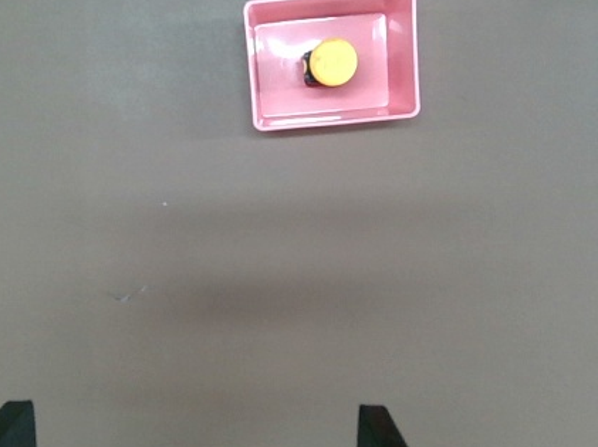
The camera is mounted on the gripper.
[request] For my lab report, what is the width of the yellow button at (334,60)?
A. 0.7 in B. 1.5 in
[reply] B.
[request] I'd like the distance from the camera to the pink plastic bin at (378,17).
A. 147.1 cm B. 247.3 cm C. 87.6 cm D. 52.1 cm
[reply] D.
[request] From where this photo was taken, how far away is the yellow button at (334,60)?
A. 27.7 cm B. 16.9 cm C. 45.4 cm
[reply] C.
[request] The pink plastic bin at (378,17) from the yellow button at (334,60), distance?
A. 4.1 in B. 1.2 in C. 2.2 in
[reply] A.
